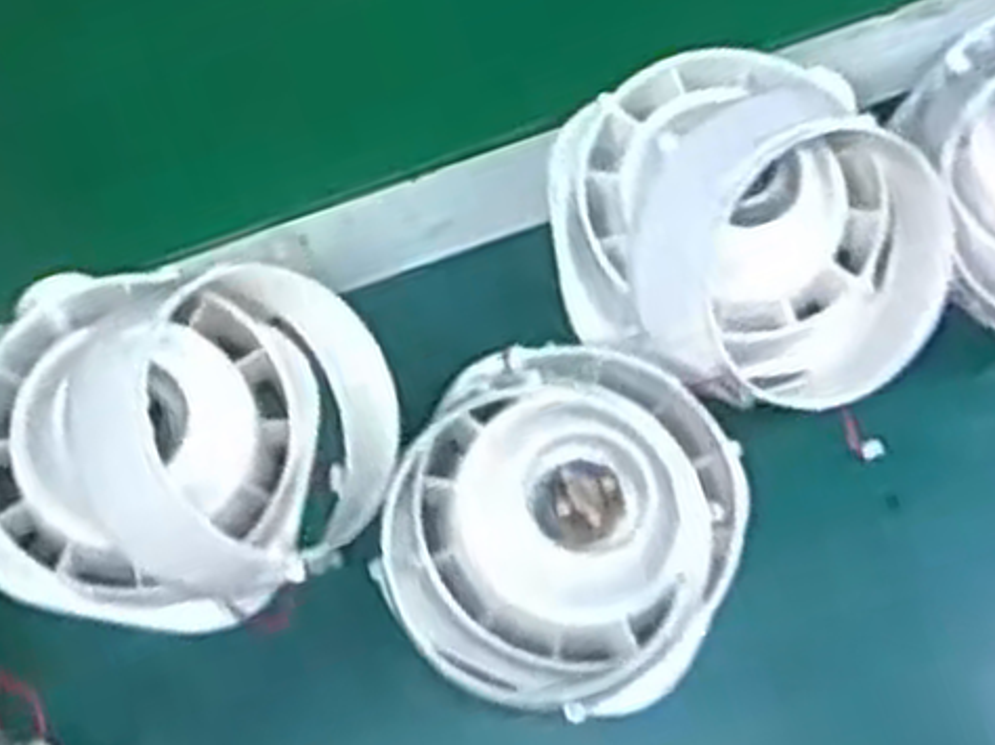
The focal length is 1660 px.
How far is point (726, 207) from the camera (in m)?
0.658
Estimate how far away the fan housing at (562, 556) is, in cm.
67.1
